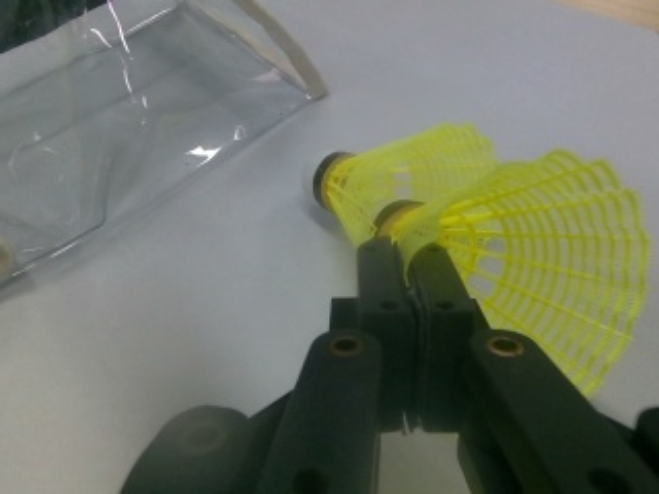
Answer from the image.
Judging from the image, how far is the shuttlecock at 540,248 from the spot at pixel 530,258? Answer in a sentence.
Answer:
My estimate is 0.4 cm.
Give the depth of the shuttlecock at 540,248 relative to the camera. Answer in a sentence.
Answer:
It's roughly 12.9 cm from the lens.
I want the one farther from the camera, the spot at pixel 36,227 or the spot at pixel 573,128. Answer in a sentence.
Answer:
It's the spot at pixel 36,227.
Could you estimate how far the spot at pixel 458,27 is from the camera? Tell me briefly.
Answer:
Estimated at 27.1 cm.
Identify the one closer to the camera: the spot at pixel 530,258 or the spot at pixel 93,431. Answer in a sentence.
Answer:
The spot at pixel 530,258 is closer to the camera.
Depth estimate for the spot at pixel 375,165, please. Tell me briefly.
Answer:
About 15.6 cm.
